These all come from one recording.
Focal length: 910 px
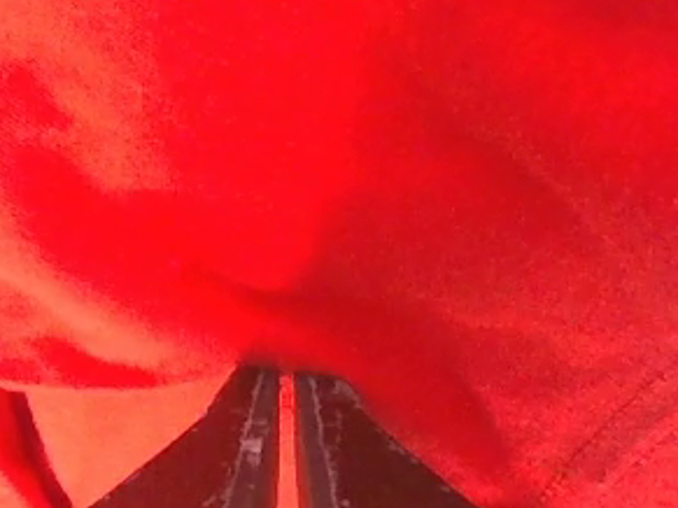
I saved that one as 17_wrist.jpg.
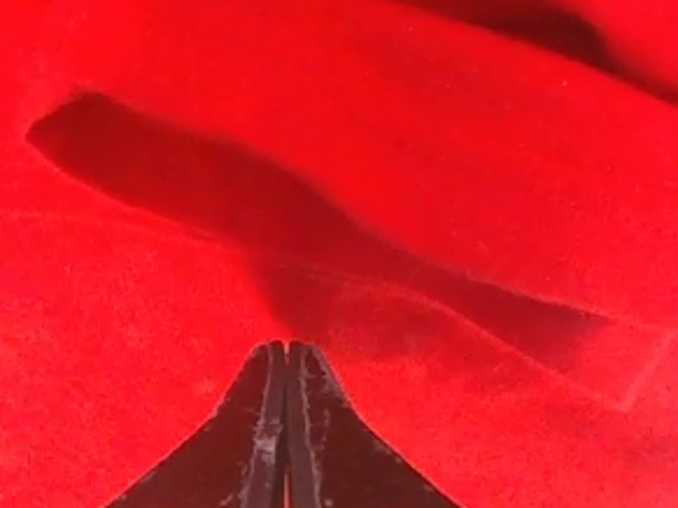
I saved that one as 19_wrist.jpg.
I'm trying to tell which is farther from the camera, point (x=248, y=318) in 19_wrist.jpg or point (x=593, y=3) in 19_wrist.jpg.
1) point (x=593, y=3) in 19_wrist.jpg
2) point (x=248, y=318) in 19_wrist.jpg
2
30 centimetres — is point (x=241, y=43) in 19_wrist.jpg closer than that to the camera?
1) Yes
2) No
1
